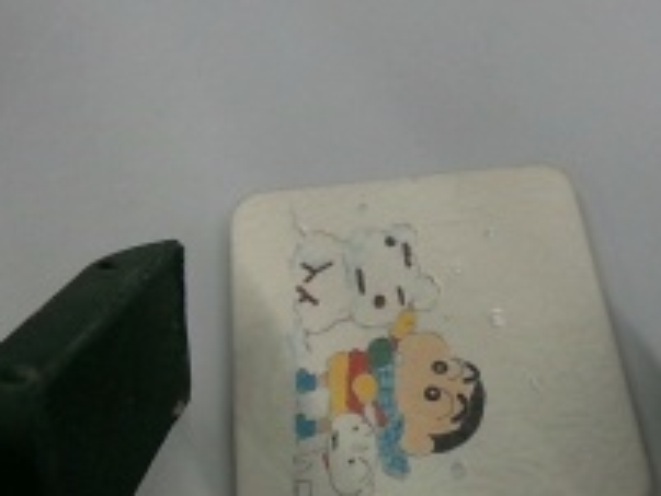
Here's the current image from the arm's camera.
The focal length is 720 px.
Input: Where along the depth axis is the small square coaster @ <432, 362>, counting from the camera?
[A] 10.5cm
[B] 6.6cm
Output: A
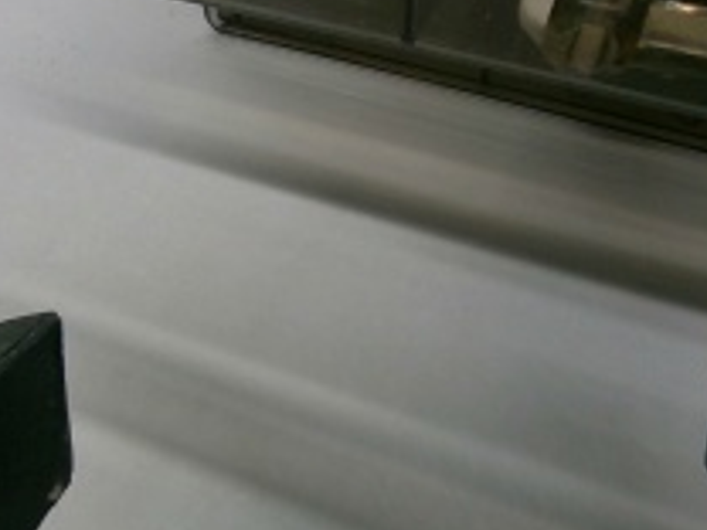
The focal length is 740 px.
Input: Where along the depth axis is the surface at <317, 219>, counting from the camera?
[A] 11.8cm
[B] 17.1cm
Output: B
